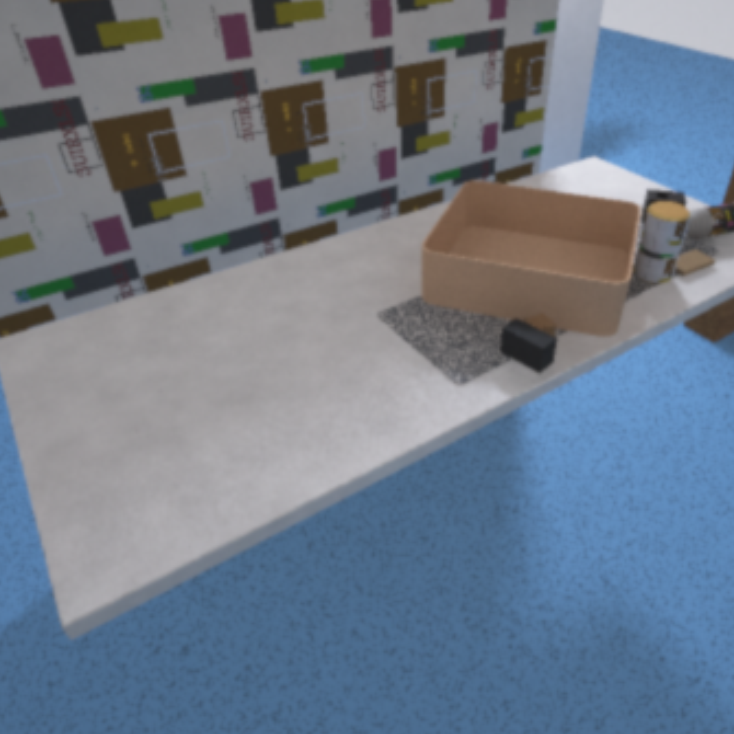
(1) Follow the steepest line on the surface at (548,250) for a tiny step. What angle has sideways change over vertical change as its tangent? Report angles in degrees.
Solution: 90°
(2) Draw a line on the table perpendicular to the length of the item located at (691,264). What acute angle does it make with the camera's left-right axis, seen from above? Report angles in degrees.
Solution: 66°
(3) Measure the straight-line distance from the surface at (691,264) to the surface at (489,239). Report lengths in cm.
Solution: 35.6 cm
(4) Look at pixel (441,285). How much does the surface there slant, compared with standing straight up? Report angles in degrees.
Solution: 0°
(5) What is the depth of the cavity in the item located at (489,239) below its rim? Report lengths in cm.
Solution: 9.1 cm
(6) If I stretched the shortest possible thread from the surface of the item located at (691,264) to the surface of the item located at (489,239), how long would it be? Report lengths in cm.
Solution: 5.7 cm
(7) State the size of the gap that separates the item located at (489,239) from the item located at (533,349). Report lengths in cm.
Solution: 5.5 cm
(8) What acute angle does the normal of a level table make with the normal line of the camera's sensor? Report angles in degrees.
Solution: 50°
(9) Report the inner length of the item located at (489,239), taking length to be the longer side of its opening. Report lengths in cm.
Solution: 30.7 cm
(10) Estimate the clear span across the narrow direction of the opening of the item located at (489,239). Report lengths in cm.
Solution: 27.3 cm
